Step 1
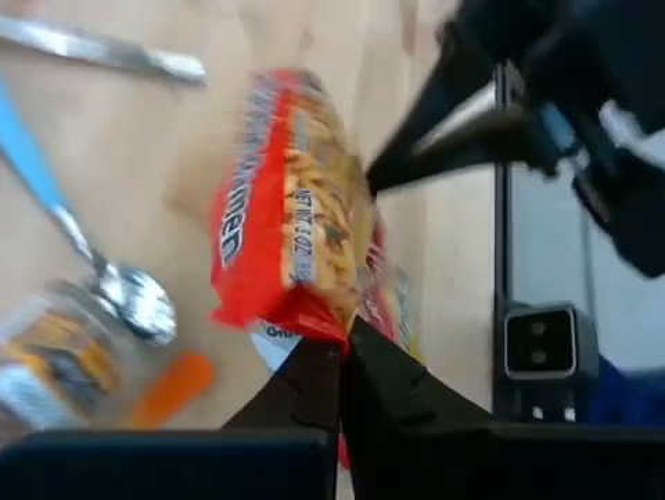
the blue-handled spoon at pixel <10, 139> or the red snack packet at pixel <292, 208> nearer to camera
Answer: red snack packet
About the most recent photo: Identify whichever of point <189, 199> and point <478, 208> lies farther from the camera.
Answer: point <478, 208>
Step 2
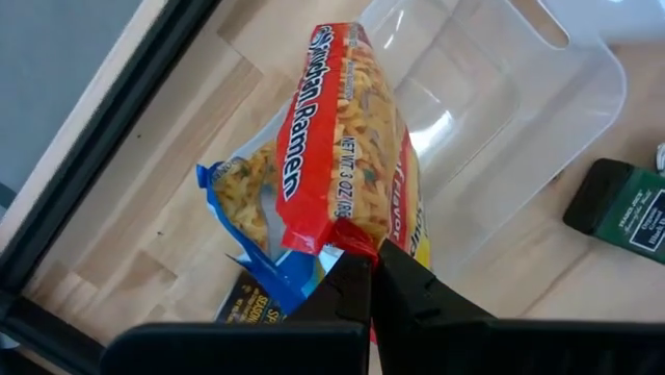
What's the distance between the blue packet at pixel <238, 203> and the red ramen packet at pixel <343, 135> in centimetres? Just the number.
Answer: 8.2
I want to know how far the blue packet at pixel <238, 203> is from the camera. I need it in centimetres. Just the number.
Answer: 16.5
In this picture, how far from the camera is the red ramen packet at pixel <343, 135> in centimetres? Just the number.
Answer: 10.4
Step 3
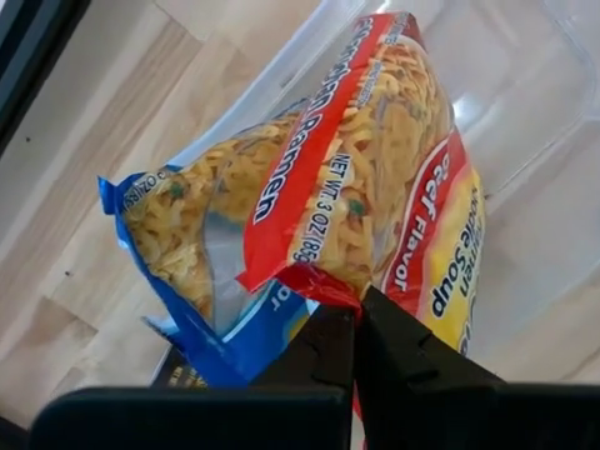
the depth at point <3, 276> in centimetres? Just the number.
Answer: 24.1
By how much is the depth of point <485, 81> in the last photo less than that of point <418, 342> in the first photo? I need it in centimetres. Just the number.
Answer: 6.8
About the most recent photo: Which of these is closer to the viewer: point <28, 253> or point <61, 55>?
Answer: point <61, 55>
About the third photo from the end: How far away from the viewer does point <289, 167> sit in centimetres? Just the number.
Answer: 11.0
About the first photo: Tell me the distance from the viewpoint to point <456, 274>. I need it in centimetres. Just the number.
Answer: 30.5
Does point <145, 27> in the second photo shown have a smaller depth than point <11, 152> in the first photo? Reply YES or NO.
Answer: NO.
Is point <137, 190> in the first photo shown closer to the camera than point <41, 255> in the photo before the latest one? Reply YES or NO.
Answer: YES.
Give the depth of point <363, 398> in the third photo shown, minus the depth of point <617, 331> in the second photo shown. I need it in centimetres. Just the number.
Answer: 5.2
